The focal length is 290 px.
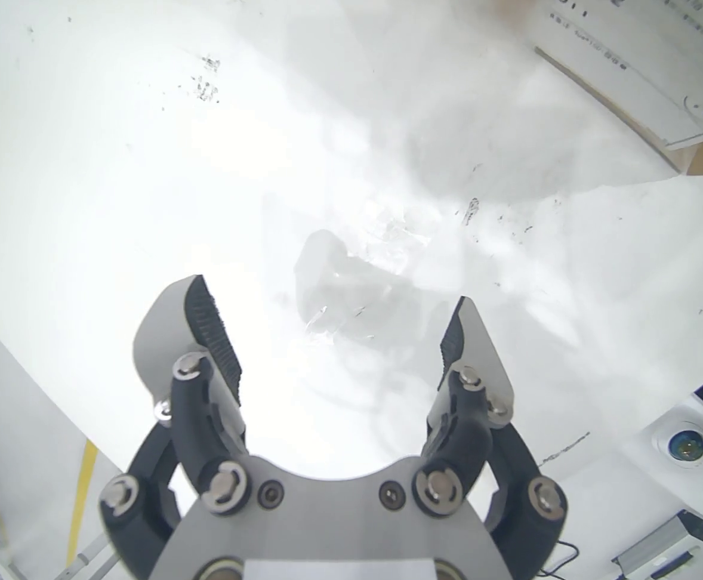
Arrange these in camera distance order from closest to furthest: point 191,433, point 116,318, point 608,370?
point 191,433, point 608,370, point 116,318

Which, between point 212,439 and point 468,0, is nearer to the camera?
point 212,439

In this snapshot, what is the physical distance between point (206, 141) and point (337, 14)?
0.327 ft

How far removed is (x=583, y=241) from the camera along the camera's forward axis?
0.134 meters

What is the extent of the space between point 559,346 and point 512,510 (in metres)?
0.110

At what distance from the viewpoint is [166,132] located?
17.2 centimetres

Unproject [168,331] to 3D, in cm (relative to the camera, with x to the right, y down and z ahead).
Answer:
(-5.7, 1.3, 8.4)

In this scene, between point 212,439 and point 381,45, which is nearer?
point 212,439

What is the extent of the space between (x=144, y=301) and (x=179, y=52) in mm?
175

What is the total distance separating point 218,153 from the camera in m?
0.167

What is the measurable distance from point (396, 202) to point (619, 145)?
10.0cm

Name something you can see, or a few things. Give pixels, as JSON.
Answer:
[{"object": "box", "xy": [620, 65]}]

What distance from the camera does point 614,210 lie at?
0.128 m

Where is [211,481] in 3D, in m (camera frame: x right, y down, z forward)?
(-0.031, 0.043, 0.060)

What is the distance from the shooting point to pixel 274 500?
5.9 cm

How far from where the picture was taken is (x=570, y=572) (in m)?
0.850

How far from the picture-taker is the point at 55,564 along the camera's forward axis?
219.4 cm

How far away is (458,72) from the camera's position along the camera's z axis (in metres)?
0.129
